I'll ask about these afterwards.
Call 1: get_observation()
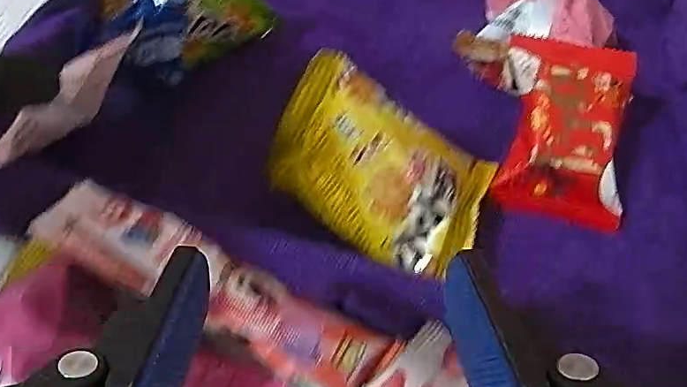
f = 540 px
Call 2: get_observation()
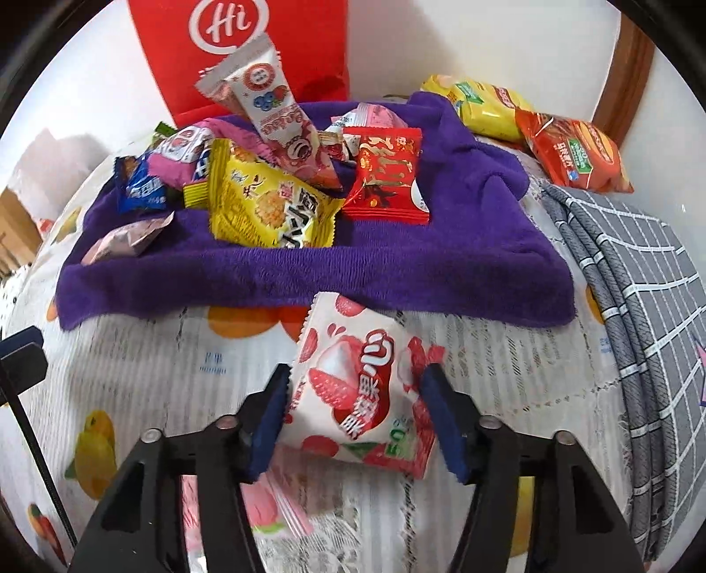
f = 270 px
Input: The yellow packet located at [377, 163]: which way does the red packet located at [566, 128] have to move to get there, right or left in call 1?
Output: left
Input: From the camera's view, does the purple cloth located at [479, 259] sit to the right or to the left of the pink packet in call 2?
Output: right
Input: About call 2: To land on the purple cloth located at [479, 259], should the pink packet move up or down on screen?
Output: up
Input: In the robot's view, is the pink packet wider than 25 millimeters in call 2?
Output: yes
